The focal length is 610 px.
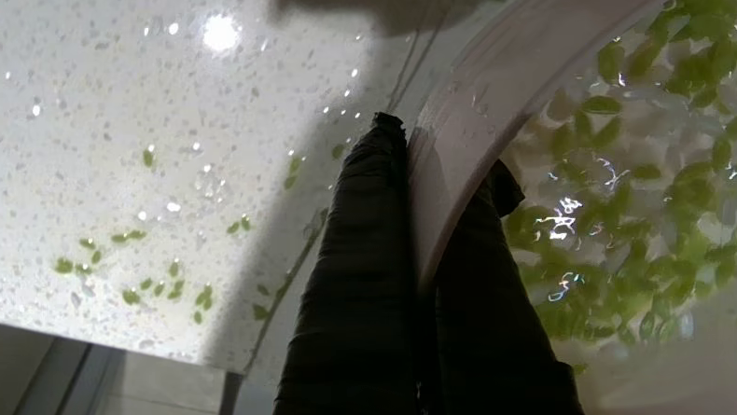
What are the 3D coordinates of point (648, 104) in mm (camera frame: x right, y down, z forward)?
(68, -25, 150)

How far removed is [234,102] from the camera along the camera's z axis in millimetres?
279

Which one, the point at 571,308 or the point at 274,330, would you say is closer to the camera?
the point at 571,308

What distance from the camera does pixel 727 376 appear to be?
171 mm

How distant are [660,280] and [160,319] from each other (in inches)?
10.00

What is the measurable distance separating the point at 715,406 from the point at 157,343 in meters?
0.270

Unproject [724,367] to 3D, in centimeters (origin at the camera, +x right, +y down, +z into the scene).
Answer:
(9.8, 4.4, 17.1)

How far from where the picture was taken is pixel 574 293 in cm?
16.6

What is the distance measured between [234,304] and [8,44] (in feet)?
0.547

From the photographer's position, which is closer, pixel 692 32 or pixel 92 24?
pixel 692 32

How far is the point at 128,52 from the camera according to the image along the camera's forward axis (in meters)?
0.261

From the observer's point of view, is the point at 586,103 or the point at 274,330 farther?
the point at 274,330

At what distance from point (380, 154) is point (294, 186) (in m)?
0.184

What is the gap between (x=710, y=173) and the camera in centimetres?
15.7

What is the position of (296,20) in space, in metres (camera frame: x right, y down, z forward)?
(-0.032, -0.084, 0.266)

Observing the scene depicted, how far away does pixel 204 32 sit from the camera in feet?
0.861

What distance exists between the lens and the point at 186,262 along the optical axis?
12.35 inches

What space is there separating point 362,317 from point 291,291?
0.816ft

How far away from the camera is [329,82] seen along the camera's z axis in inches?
11.07

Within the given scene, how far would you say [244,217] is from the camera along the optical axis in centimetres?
30.7

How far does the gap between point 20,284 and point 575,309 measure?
0.272 meters
